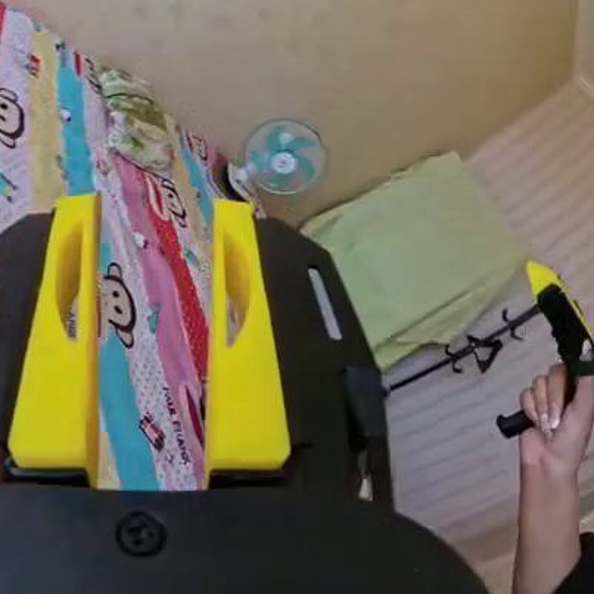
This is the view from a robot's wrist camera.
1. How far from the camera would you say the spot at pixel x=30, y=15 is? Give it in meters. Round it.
That's 0.90 meters.
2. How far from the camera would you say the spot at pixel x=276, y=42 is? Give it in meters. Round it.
That's 1.44 meters.
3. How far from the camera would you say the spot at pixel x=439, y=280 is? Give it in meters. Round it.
That's 2.41 meters.
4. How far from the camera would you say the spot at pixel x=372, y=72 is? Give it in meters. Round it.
That's 1.81 meters.
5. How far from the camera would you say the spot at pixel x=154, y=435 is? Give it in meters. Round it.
That's 0.76 meters.
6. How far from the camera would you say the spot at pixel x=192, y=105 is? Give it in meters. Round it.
That's 1.54 meters.
